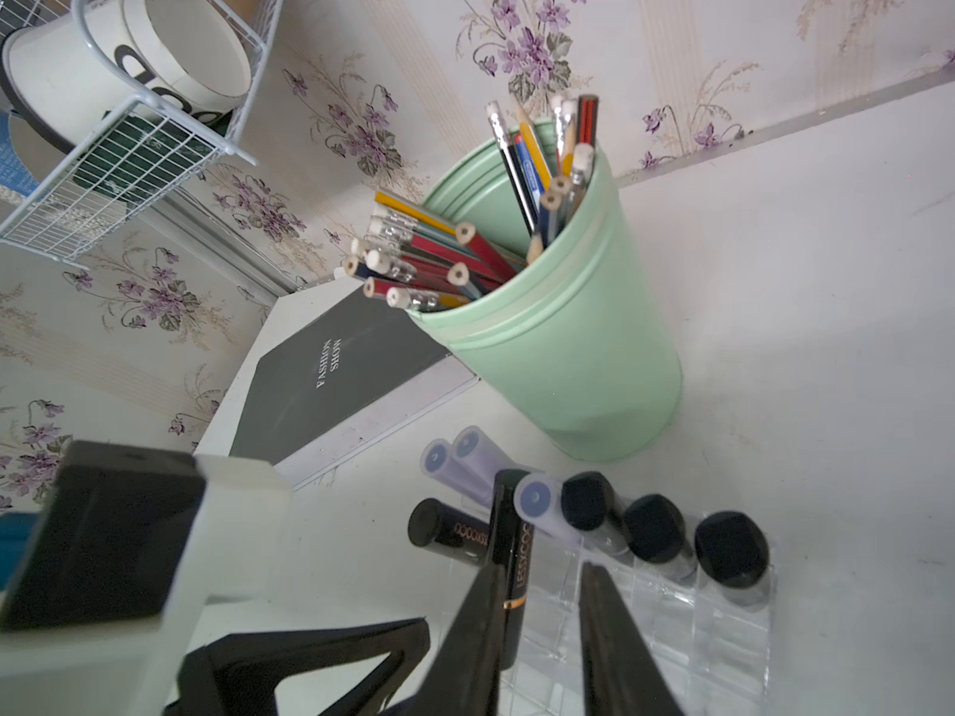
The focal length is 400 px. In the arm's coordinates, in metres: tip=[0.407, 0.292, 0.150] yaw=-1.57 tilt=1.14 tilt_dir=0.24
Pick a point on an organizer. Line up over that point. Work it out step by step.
Organizer: at (707, 640)
Going straight down, the gripper lands at: (668, 628)
Gap right in the image ≈ 0.017 m
Gap up in the image ≈ -0.005 m
Image right, in the arm's axes = (cos(yaw), sin(yaw)) = (cos(-1.57), sin(-1.57)) = (0.001, -1.000)
Image up, in the arm's axes = (-sin(yaw), cos(yaw)) = (1.000, 0.001)
Move = gap right * image right + gap up * image up = 0.017 * (0.001, -1.000) + (-0.005) * (1.000, 0.001) = (-0.005, -0.017) m
Target = tip + move = (0.407, 0.292) + (-0.005, -0.017) = (0.402, 0.275) m
Distance to move = sqrt((-0.005)^2 + (-0.017)^2) = 0.018 m
Lined up to begin with (within 0.02 m)? 0.018 < 0.02, so yes
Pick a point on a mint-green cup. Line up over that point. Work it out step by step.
Mint-green cup: at (564, 338)
Going straight down, the gripper lands at: (668, 628)
Gap right in the image ≈ 0.000 m
Gap up in the image ≈ 0.086 m
Image right, in the arm's axes = (cos(yaw), sin(yaw)) = (cos(-1.57), sin(-1.57)) = (0.001, -1.000)
Image up, in the arm's axes = (-sin(yaw), cos(yaw)) = (1.000, 0.001)
Move = gap right * image right + gap up * image up = 0.000 * (0.001, -1.000) + 0.086 * (1.000, 0.001) = (0.086, 0.000) m
Target = tip + move = (0.407, 0.292) + (0.086, 0.000) = (0.493, 0.292) m
Distance to move = sqrt(0.086^2 + 0.000^2) = 0.086 m
Lined up to begin with (within 0.02 m)? 0.086 >= 0.02, so no
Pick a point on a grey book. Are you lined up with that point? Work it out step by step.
Grey book: at (356, 375)
Going straight down, the gripper lands at: (668, 628)
Gap right in the image ≈ -0.230 m
Gap up in the image ≈ 0.179 m
Image right, in the arm's axes = (cos(yaw), sin(yaw)) = (cos(-1.57), sin(-1.57)) = (0.001, -1.000)
Image up, in the arm's axes = (-sin(yaw), cos(yaw)) = (1.000, 0.001)
Move = gap right * image right + gap up * image up = -0.230 * (0.001, -1.000) + 0.179 * (1.000, 0.001) = (0.179, 0.230) m
Target = tip + move = (0.407, 0.292) + (0.179, 0.230) = (0.586, 0.522) m
Distance to move = sqrt(0.179^2 + 0.230^2) = 0.291 m
Lined up (within 0.02 m)? 0.291 >= 0.02, so no
